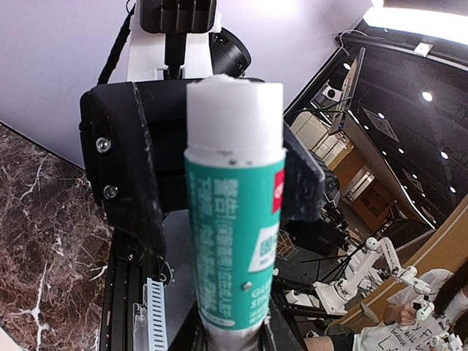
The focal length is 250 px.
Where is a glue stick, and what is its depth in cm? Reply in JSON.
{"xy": [235, 153], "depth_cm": 4.9}
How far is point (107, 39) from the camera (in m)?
0.508
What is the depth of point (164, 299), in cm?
46.9
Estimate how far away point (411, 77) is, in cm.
267.8
